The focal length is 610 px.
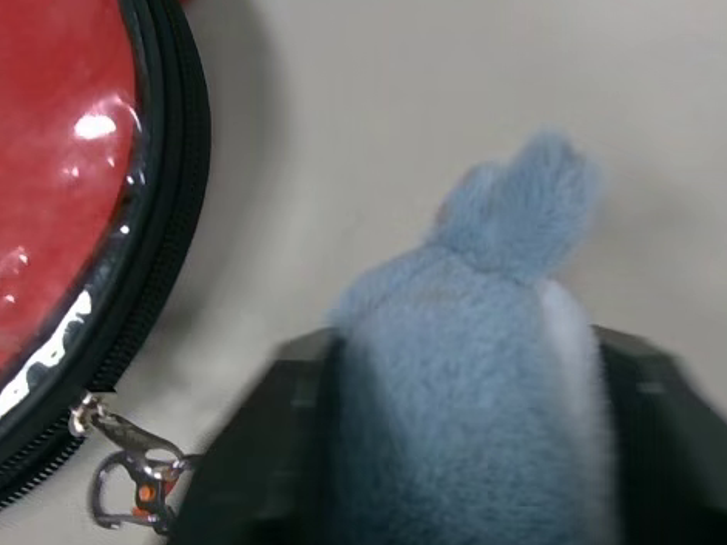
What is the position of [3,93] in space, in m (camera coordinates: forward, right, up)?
(0.147, -0.085, 0.042)

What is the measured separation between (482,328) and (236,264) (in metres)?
0.083

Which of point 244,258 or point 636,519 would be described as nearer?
point 636,519

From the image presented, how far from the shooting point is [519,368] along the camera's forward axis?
8.2 cm

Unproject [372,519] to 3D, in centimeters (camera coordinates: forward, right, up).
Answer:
(7.8, 0.1, -3.2)

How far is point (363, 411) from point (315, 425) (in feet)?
0.035

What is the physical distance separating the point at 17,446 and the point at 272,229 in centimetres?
7.4

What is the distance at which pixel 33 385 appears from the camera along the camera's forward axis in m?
0.129

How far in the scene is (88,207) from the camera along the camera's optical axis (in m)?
0.138

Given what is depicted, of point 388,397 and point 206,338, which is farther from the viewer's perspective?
point 206,338

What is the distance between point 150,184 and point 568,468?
10.3 centimetres

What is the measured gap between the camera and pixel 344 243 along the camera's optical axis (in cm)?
15.1

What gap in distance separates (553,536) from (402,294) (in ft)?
0.130

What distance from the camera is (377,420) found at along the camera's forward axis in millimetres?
83

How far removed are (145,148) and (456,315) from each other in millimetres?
85

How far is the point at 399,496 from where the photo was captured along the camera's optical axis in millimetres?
77

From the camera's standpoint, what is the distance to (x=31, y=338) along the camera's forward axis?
0.133 meters

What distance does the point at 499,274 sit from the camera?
91mm

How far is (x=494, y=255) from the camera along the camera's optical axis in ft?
0.300

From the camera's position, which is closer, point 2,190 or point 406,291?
point 406,291

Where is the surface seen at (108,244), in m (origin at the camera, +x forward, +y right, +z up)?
(0.134, -0.055, 0.006)
